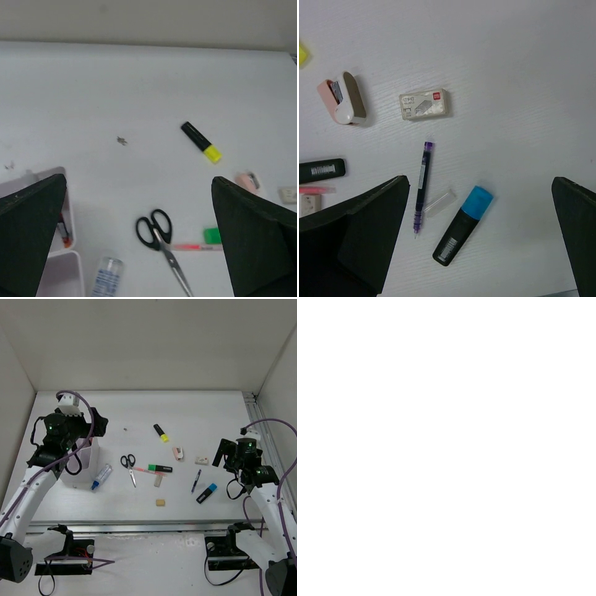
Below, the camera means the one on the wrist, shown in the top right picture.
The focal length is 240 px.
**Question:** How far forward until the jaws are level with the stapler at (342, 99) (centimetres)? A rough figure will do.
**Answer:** 15 cm

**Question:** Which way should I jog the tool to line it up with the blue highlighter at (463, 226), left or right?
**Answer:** left

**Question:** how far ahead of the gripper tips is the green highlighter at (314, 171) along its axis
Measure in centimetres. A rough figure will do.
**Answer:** 10 cm

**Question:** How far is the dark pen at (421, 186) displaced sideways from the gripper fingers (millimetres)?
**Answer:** left by 70 mm

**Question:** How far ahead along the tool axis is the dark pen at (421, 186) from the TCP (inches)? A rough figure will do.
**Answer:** 3 in

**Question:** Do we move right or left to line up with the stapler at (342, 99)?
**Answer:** left

